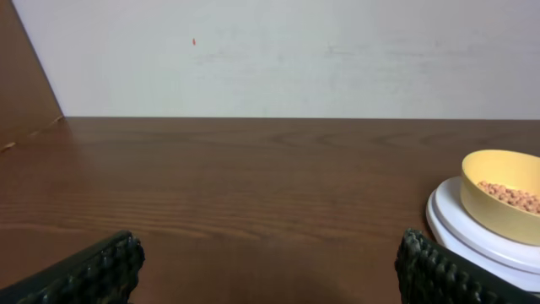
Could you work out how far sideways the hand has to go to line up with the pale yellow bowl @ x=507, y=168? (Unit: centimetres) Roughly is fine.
28 cm to the right
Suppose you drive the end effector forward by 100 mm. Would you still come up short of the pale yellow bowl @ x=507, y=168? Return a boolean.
true
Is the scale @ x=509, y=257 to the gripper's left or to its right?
right
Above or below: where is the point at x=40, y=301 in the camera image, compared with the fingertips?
below
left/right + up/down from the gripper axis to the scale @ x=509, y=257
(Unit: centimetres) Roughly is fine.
23 cm to the right, 13 cm down
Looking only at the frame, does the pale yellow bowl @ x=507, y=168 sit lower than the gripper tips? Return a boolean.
false
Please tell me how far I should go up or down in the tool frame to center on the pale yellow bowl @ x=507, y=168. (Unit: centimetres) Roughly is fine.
9 cm down
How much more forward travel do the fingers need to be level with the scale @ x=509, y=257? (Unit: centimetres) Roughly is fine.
about 12 cm
